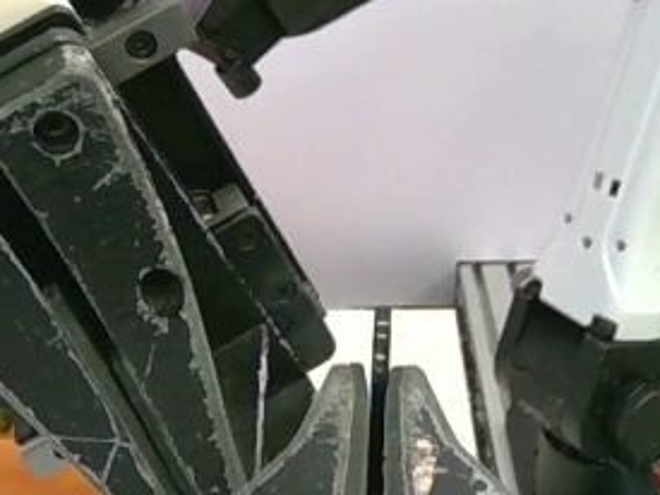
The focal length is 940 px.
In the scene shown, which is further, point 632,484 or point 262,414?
point 632,484

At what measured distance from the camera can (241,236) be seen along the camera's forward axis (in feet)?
0.66

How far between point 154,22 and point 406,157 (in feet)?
1.97

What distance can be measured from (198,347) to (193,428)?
0.01 meters

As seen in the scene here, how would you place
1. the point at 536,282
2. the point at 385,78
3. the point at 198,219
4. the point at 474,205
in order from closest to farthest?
1. the point at 198,219
2. the point at 536,282
3. the point at 385,78
4. the point at 474,205

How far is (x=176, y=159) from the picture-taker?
0.656ft

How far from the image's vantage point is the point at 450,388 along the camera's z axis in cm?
65.9

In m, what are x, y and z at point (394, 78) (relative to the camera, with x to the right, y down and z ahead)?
(0.052, -0.132, 0.735)

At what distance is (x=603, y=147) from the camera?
0.43 metres

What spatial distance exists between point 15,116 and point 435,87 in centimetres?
60.8

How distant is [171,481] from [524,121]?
0.62 meters

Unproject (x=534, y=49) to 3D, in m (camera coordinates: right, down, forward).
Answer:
(0.159, -0.154, 0.723)

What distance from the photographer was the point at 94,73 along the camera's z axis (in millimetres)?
158

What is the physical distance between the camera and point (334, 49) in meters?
0.72

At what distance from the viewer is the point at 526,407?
0.48 metres

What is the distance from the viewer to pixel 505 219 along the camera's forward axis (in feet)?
2.60

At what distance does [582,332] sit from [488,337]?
269 millimetres

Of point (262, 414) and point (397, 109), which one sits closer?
point (262, 414)

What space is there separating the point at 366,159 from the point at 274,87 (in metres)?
0.09

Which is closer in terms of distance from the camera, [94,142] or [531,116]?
[94,142]

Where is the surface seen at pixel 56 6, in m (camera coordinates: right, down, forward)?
(-0.050, -0.044, 0.176)

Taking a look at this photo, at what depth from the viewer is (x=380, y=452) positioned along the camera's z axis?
0.11 metres

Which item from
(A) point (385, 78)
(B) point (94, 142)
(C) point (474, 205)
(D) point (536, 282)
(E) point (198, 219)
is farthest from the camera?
(C) point (474, 205)
